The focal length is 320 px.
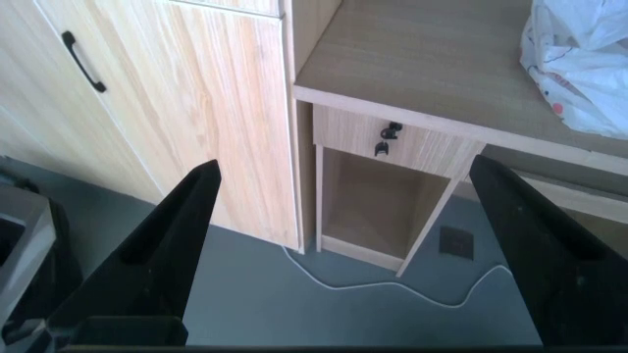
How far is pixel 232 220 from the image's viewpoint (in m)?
0.992

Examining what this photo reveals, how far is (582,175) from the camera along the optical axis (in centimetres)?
51.5

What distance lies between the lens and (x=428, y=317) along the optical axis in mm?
990

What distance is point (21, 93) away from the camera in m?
0.787

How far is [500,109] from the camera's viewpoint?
483 millimetres

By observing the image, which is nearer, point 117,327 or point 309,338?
point 117,327

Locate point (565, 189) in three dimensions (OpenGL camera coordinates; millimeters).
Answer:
(418, -10, -526)

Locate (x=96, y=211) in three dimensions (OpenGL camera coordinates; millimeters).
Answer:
(-832, -107, -1232)

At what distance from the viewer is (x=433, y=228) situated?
1158 millimetres

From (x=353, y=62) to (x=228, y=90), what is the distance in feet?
0.723

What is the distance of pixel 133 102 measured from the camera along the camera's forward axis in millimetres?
662

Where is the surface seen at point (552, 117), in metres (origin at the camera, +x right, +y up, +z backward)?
(0.360, 0.100, -0.476)

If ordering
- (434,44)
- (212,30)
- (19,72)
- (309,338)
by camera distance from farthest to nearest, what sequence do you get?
(309,338) > (19,72) > (434,44) > (212,30)

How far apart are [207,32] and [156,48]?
115mm

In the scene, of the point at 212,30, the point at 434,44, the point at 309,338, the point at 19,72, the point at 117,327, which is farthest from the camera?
the point at 309,338

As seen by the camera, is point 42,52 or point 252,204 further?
point 252,204

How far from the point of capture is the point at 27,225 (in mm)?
886

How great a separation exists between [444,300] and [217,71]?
93.8cm

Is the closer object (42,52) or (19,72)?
(42,52)

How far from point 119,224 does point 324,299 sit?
2.667 ft

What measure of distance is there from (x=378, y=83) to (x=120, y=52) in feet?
1.471

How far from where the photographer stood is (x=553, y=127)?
18.21 inches

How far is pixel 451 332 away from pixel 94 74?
1.130 m
